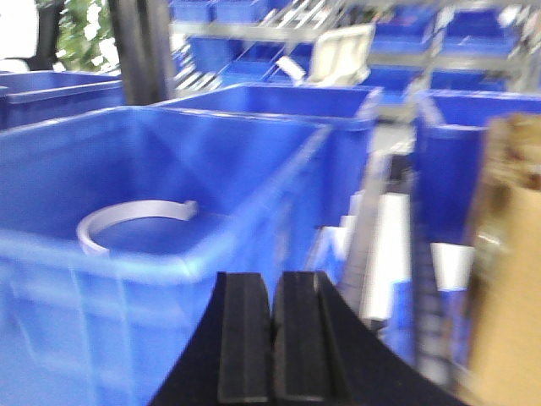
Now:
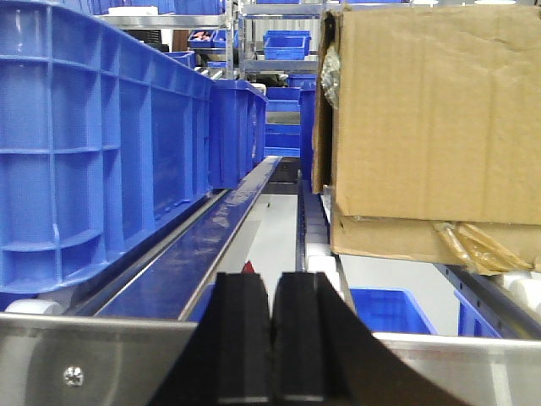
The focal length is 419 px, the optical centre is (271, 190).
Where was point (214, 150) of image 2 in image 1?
[322, 192]
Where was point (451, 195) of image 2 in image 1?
out of view
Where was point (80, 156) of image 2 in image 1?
hidden
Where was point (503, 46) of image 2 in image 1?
out of view
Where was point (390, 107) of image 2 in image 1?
out of view
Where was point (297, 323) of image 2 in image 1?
on the gripper
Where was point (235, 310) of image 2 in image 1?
on the gripper
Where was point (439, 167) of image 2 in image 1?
out of view
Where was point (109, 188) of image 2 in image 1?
hidden
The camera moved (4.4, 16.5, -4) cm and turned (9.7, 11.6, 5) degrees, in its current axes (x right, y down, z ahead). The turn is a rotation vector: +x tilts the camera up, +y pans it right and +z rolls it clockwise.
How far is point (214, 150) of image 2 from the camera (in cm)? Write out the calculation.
In image 1: (322, 192)
Lens distortion: small
Without the rotation = (322, 192) rotated by (-9.7, -11.6, -5) degrees = (240, 263)
Disparity in y = 263 - 150 = 113 px
Pixels from centre = 263 - 190 = 73 px
Depth = (focal length * move down - pixels from centre * move ahead) / disparity = (419 * 16.5 - 73 * (-4)) / 113 = (6913.5 - (-292)) / 113 = 7205.5 / 113 = 63.8 cm
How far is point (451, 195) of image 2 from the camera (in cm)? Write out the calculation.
In image 1: out of view, so can't triangulate
Estimated depth ≈ 31.1 cm
